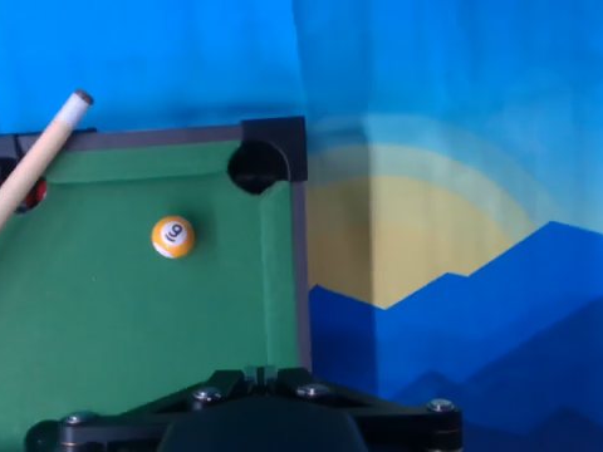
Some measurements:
So which is further, the spot at (285, 171) or the spot at (327, 78)? Tell me briefly. Answer: The spot at (327, 78).
Roughly how far is the spot at (205, 349) from the spot at (454, 350) in the actual scene, in inches? Tell me briefly. Answer: They're about 8.1 inches apart.
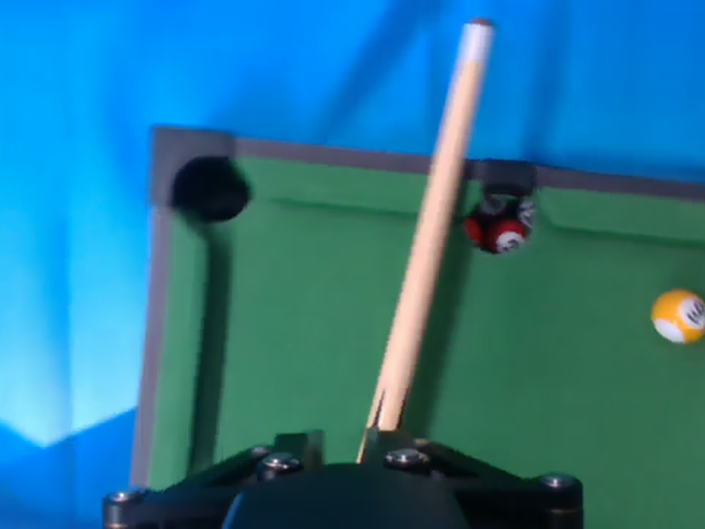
Roughly how far is the spot at (278, 260) from the spot at (536, 340) in the actual scene, in inches? Tell me briefly. Answer: They're about 5.7 inches apart.
